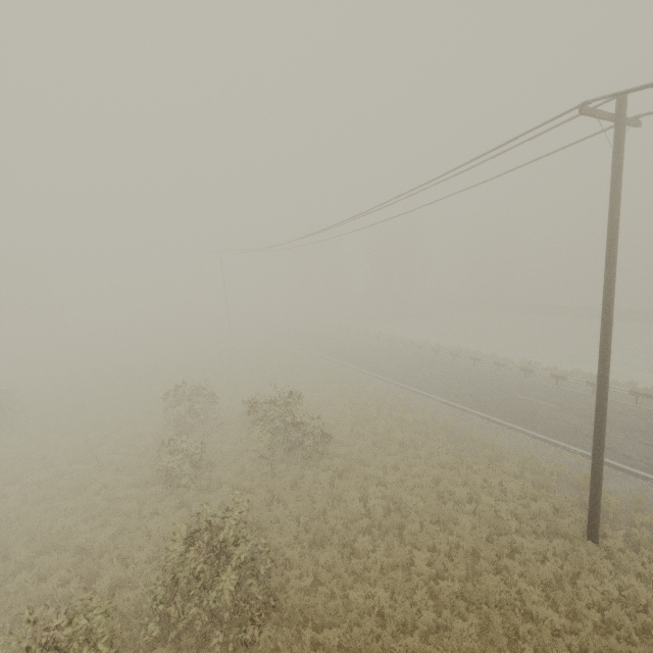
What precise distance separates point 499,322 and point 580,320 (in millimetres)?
10101

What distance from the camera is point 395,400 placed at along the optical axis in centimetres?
2041

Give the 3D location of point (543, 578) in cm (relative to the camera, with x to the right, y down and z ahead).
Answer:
(589, 683, 887)

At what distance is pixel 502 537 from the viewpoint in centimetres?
977

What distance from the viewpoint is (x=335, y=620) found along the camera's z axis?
829cm

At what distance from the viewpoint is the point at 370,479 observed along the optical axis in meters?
13.6

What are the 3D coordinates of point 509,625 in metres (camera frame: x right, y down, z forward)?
(4.43, 7.24, 7.89)

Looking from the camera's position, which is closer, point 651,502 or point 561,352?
point 651,502

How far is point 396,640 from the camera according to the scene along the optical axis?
7781 millimetres

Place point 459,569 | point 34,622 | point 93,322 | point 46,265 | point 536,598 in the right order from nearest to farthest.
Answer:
point 34,622
point 536,598
point 459,569
point 46,265
point 93,322

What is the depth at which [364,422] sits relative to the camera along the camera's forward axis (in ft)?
60.9

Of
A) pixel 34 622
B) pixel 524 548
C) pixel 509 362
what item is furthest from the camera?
pixel 509 362

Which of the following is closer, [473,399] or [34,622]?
[34,622]

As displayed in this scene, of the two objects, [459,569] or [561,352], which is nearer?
[459,569]

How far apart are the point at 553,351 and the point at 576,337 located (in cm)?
845

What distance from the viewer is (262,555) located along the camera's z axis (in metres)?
8.73
